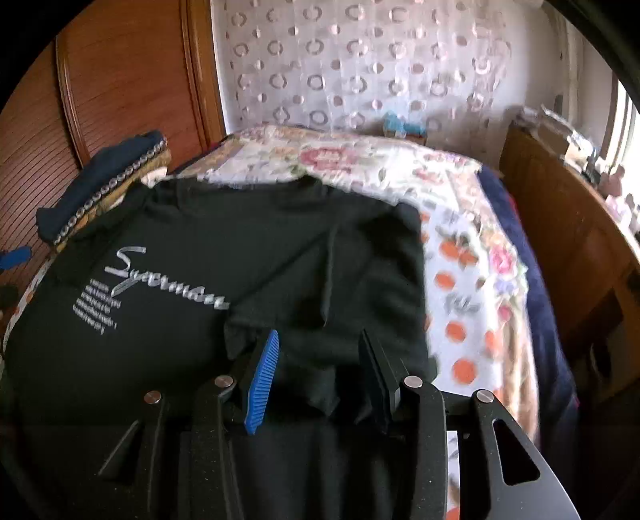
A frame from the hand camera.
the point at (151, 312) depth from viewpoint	16.8 centimeters
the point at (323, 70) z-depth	146.0 centimeters
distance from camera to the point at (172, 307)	17.2 centimeters
